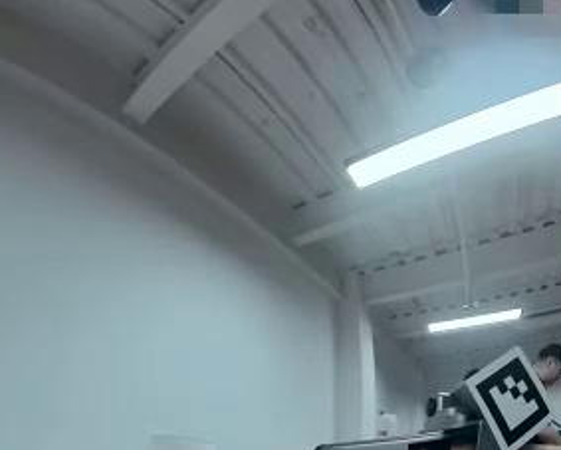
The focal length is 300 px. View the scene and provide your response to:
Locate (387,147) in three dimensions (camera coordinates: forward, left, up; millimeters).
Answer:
(1359, -459, 334)

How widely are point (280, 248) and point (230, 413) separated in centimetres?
124.3

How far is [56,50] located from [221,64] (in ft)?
2.653

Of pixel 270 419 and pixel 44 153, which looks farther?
pixel 270 419

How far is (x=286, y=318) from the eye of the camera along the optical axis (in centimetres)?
216.5

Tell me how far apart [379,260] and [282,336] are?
155.2cm

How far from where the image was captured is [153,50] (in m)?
1.383

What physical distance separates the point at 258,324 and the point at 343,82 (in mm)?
1472

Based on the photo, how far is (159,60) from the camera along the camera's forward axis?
1.246m

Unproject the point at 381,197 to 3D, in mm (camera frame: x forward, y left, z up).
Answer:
(2116, -671, 195)

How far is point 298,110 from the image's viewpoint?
1.777 meters

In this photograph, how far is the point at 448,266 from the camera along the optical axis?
9.735 ft

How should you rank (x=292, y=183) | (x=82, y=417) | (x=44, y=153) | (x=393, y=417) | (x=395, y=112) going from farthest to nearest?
(x=393, y=417) > (x=292, y=183) > (x=395, y=112) > (x=44, y=153) > (x=82, y=417)

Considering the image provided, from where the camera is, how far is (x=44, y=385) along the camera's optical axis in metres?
0.702

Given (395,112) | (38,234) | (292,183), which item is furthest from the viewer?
(292,183)

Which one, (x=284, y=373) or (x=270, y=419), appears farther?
(x=284, y=373)

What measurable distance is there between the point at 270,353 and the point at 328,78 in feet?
5.400

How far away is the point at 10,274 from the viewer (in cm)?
76.6

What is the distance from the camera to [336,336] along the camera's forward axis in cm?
283.2

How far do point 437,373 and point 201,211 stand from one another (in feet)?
15.306

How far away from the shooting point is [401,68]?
1596mm

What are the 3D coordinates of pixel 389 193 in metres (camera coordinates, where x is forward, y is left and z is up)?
(2.099, -0.719, 0.221)
